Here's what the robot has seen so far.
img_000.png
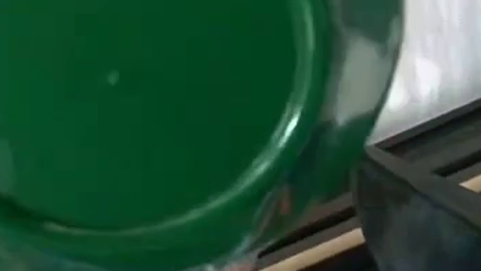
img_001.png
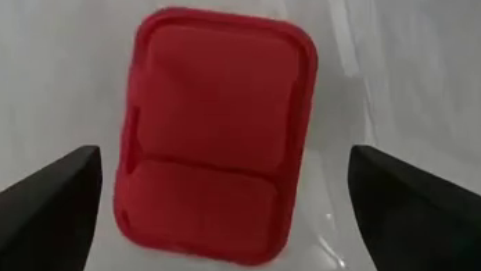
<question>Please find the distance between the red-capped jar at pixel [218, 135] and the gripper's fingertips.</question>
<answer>~0.9cm.</answer>
